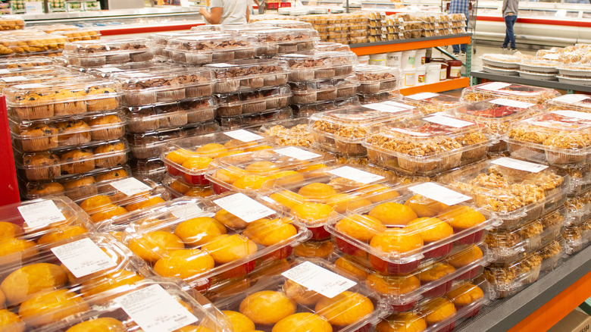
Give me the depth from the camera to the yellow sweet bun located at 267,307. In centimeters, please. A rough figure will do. 110 cm
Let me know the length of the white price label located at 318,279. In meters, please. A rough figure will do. 0.12 m
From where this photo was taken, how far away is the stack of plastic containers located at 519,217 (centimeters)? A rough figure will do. 135 cm
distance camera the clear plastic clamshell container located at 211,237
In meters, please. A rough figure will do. 1.19 m
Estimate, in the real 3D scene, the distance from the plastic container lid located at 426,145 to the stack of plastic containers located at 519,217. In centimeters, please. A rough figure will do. 24 cm
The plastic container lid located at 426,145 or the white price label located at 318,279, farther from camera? The plastic container lid
